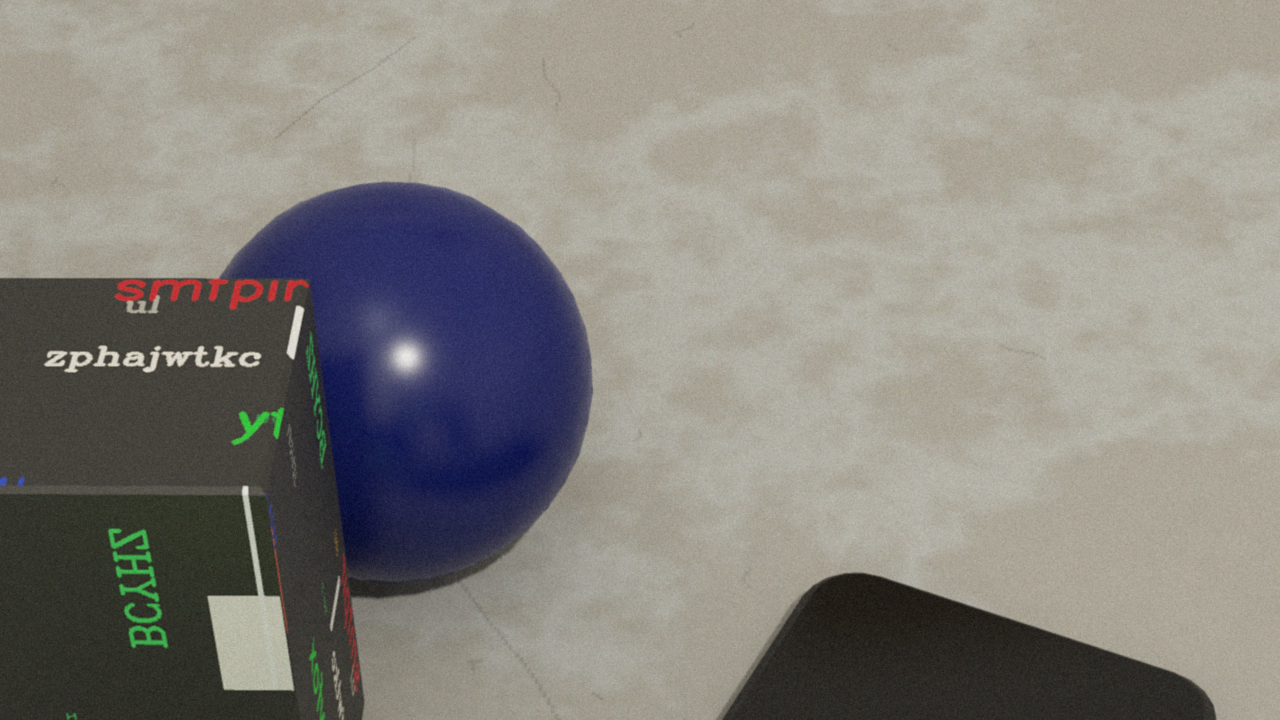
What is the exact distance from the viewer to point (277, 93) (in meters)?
0.602

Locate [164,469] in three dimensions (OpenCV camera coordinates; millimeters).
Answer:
(-63, 14, 379)

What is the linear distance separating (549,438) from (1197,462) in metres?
0.122

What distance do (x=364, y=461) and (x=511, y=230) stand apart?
0.048 m

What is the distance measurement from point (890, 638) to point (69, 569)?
14.2 cm

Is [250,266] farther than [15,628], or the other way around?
[250,266]

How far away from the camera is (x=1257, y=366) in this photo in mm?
526

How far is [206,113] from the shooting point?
597 millimetres

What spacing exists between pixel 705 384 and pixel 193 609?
0.517 ft

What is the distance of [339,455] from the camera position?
17.59 inches

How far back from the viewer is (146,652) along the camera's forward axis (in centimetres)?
39.5

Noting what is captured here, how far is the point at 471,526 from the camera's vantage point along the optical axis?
0.458 metres

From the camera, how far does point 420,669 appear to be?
0.473 meters

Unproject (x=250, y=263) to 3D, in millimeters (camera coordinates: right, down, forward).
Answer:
(-63, -16, 461)

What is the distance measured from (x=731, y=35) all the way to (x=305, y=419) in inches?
9.11

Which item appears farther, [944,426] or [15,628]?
[944,426]

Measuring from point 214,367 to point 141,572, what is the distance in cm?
3.0

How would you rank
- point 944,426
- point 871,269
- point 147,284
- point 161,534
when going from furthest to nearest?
point 871,269 → point 944,426 → point 147,284 → point 161,534

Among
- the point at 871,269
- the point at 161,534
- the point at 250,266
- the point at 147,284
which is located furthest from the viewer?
the point at 871,269

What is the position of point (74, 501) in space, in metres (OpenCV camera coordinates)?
(-0.074, 0.019, 0.377)

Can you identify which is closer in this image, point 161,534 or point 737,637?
point 161,534

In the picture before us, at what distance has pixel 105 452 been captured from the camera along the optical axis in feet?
1.252

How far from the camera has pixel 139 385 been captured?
0.392 meters
